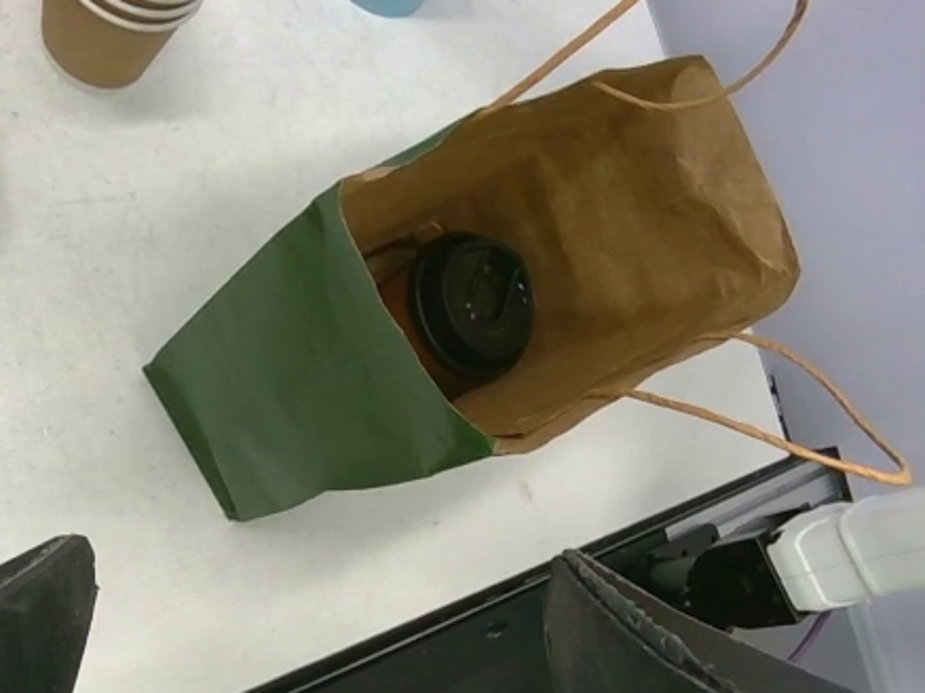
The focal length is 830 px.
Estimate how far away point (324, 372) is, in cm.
33.1
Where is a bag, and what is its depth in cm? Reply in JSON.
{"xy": [624, 182], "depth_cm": 42.4}
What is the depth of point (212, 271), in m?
0.536
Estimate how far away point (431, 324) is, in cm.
46.3
